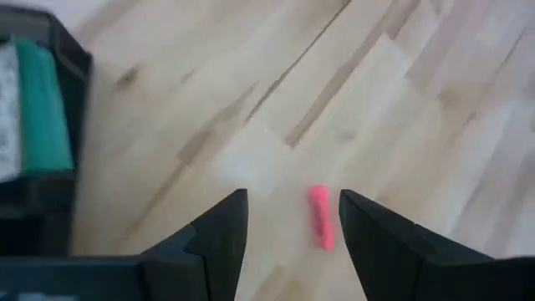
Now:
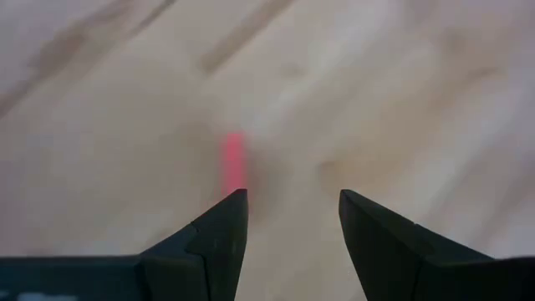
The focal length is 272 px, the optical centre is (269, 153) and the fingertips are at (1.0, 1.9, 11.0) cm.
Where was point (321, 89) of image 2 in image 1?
[368, 145]
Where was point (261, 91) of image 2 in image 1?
[329, 153]
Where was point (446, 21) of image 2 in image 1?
[445, 82]
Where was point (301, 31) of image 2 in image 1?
[351, 105]
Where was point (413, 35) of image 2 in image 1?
[425, 96]
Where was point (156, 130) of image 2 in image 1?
[263, 191]
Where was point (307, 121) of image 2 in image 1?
[362, 171]
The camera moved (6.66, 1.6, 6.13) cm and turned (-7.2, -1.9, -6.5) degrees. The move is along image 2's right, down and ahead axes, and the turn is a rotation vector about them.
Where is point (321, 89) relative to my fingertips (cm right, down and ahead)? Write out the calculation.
Match in image 1: (368, 145)
Lens distortion: small
With the camera's turn undone = (368, 145) rotated by (7.2, 1.9, 6.5) degrees = (382, 122)
Shift in x = 382 − 321 = 61 px
Pixels from centre = 382 − 269 = 113 px
Depth = (focal length × move right − pixels from centre × move ahead) ÷ shift = (272 × 6.66 − 113 × 6.13) ÷ 61 = (1811.52 − 692.69) ÷ 61 = 1118.83 ÷ 61 = 18.3 cm
Right of the camera = (x − centre x) × depth ÷ focal length = (321 − 269) × 18.3 ÷ 272 = 3.5 cm
Down from the camera = (y − centre y) × depth ÷ focal length = (89 − 153) × 18.3 ÷ 272 = -4.3 cm
Offset = (right, down, depth) − fingertips = (3.5, -4.3, 18.3) − (1.0, 1.9, 11.0) = (2.5, -6.2, 7.3) cm
Is that point where the fingertips would close? no
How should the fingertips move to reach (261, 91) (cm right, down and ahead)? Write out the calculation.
Match in image 1: (329, 153)
Lens distortion: small
With the camera's turn undone = (329, 153) rotated by (7.2, 1.9, 6.5) degrees = (341, 126)
Shift in x = 341 − 261 = 80 px
Pixels from centre = 341 − 269 = 72 px
Depth = (focal length × move right − pixels from centre × move ahead) ÷ shift = (272 × 6.66 − 72 × 6.13) ÷ 80 = (1811.52 − 441.36) ÷ 80 = 1370.16 ÷ 80 = 17.1 cm
Right of the camera = (x − centre x) × depth ÷ focal length = (261 − 269) × 17.1 ÷ 272 = -0.5 cm
Down from the camera = (y − centre y) × depth ÷ focal length = (91 − 153) × 17.1 ÷ 272 = -3.9 cm
Offset = (right, down, depth) − fingertips = (-0.5, -3.9, 17.1) − (1.0, 1.9, 11.0) = (-1.5, -5.8, 6.1) cm
Is that point where the fingertips would close? no
